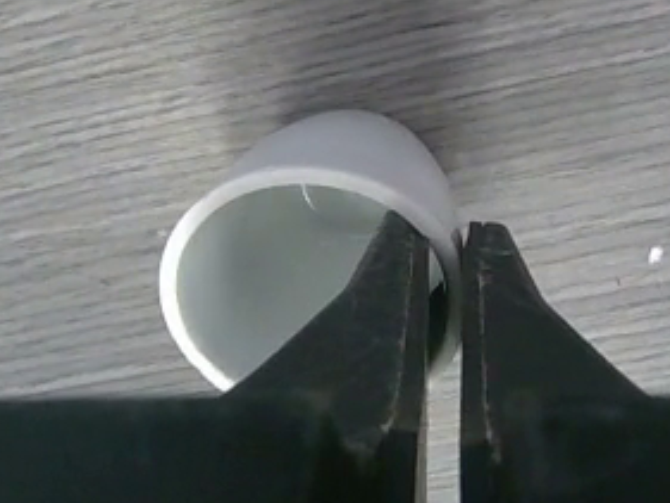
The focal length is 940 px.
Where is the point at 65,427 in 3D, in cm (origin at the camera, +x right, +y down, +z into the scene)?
(-0.9, 0.6, 3.6)

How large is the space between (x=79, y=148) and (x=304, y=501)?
0.146m

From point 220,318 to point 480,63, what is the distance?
59 mm

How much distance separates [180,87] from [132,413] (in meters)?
0.136

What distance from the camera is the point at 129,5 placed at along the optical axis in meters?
0.159

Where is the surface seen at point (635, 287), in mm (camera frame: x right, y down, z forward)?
(57, 7, 173)

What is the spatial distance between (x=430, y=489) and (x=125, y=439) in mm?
47

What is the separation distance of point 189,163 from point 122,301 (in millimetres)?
36

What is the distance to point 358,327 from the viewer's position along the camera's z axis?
0.099 metres

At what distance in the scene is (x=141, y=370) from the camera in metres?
0.205

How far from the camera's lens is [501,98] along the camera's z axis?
0.156 m

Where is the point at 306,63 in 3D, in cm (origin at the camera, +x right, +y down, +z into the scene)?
(-0.5, -3.2, 15.9)

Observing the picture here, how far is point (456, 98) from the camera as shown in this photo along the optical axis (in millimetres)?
158

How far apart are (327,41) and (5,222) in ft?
0.246

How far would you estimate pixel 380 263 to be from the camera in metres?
0.122

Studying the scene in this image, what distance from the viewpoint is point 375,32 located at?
0.154 metres

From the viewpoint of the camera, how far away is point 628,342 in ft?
0.592

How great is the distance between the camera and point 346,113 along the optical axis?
0.520 ft
